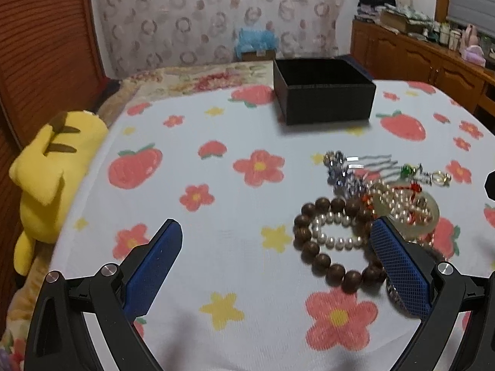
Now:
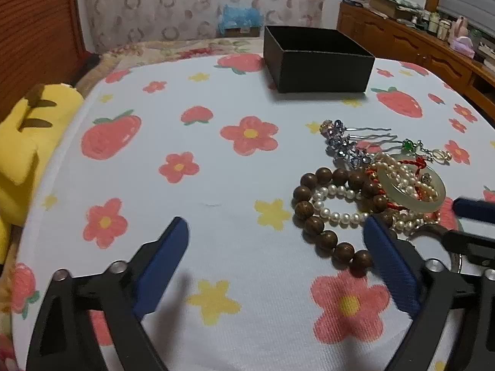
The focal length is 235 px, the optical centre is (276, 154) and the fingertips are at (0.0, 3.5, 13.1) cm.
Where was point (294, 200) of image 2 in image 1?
[295, 227]
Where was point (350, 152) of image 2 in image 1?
[348, 181]
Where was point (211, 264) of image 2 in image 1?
[222, 280]
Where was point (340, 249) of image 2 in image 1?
[333, 269]
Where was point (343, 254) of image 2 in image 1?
[335, 273]
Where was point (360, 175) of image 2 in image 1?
[355, 203]
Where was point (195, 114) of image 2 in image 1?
[210, 149]
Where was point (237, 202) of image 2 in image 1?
[246, 229]
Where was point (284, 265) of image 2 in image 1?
[284, 282]
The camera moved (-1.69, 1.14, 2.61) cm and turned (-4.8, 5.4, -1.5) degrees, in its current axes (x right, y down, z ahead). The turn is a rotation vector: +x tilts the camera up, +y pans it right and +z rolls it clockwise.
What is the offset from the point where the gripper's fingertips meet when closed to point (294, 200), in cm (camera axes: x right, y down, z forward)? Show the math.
Same point in image 1: (295, 227)
Lens distortion: small
Corrected for the turn = (295, 227) rotated by (4.8, -5.4, 1.5) degrees = (271, 206)
Parallax in x = 271 − 294 = -23 px
Pixels from centre = 271 − 276 = -5 px
Depth = (focal length × move right − pixels from centre × move ahead) / parallax = (235 × (-1.69) − (-5) × 2.61) / (-23) = (-397.15 − (-13.05)) / (-23) = -384.1 / (-23) = 16.7 cm
Right of the camera = (x − centre x) × depth / focal length = (294 − 276) × 16.7 / 235 = 1.3 cm
Down from the camera = (y − centre y) × depth / focal length = (200 − 154) × 16.7 / 235 = 3.3 cm
From the fingertips = (right, down, depth) − fingertips = (1.3, 3.3, 16.7) − (0.0, 3.5, 13.1) = (1.3, -0.2, 3.6) cm
Between the fingers? no
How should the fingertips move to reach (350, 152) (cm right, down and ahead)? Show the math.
Same point in image 1: (348, 181)
Lens distortion: small
Corrected for the turn = (348, 181) rotated by (4.8, -5.4, 1.5) degrees = (324, 162)
Parallax in x = 324 − 350 = -26 px
Pixels from centre = 324 − 276 = 48 px
Depth = (focal length × move right − pixels from centre × move ahead) / parallax = (235 × (-1.69) − 48 × 2.61) / (-26) = (-397.15 − 125.28) / (-26) = -522.43 / (-26) = 20.1 cm
Right of the camera ≈ 6.6 cm
Down from the camera ≈ -0.2 cm
From the fingertips = (right, down, depth) − fingertips = (6.6, -0.2, 20.1) − (0.0, 3.5, 13.1) = (6.6, -3.7, 7.0) cm
Between the fingers? no
